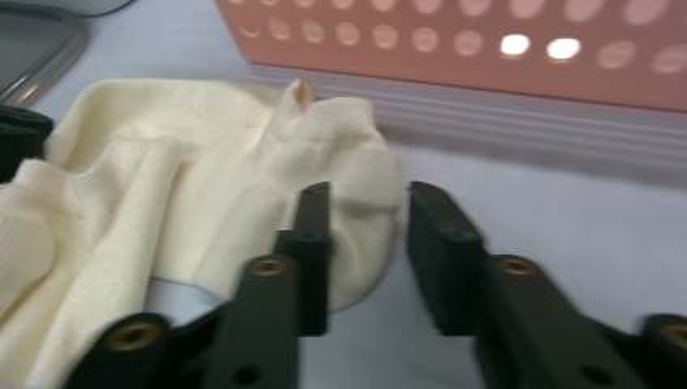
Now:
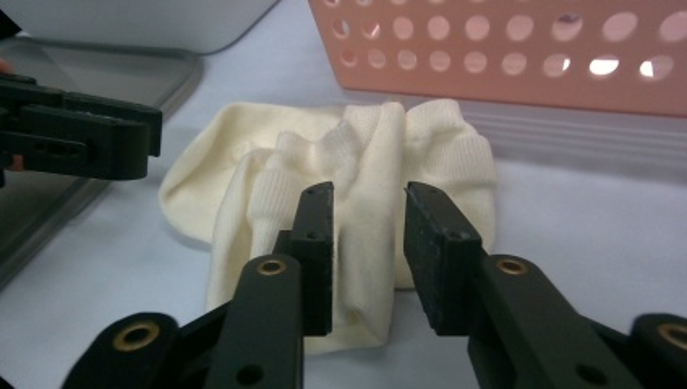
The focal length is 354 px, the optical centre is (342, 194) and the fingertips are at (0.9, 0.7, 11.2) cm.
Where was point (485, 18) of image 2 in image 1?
out of view
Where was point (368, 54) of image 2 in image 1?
[269, 23]
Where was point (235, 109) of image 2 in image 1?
[109, 86]
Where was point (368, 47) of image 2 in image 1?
[268, 16]
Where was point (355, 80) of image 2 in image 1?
[260, 53]
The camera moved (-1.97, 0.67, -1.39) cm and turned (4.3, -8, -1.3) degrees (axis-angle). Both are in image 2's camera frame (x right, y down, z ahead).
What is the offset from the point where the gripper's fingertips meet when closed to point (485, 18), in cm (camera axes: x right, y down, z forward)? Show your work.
Match in image 1: out of view, so can't triangulate
Depth by eye: about 12.9 cm
Right of the camera = (x - centre x) * depth / focal length = (485 - 342) * 12.9 / 354 = 5.2 cm
Down from the camera = (y - centre y) * depth / focal length = (18 - 194) * 12.9 / 354 = -6.4 cm
Offset = (right, down, depth) - fingertips = (5.2, -6.4, 12.9) - (0.9, 0.7, 11.2) = (4.3, -7.1, 1.7) cm
Between the fingers? no
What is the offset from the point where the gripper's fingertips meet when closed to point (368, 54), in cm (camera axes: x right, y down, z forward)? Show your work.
Match in image 1: (269, 23)
Lens distortion: small
Without the rotation = (269, 23) rotated by (-4.3, 8, 1.3) degrees = (324, 56)
Shift in x = 324 - 368 = -44 px
Pixels from centre = 324 - 342 = -18 px
Depth = (focal length * move right - pixels from centre * move ahead) / shift = (354 * (-1.97) - (-18) * (-1.39)) / (-44) = (-697.38 - 25.02) / (-44) = -722.4 / (-44) = 16.4 cm
Right of the camera = (x - centre x) * depth / focal length = (368 - 342) * 16.4 / 354 = 1.2 cm
Down from the camera = (y - centre y) * depth / focal length = (54 - 194) * 16.4 / 354 = -6.5 cm
Offset = (right, down, depth) - fingertips = (1.2, -6.5, 16.4) - (0.9, 0.7, 11.2) = (0.3, -7.2, 5.2) cm
Between the fingers? no
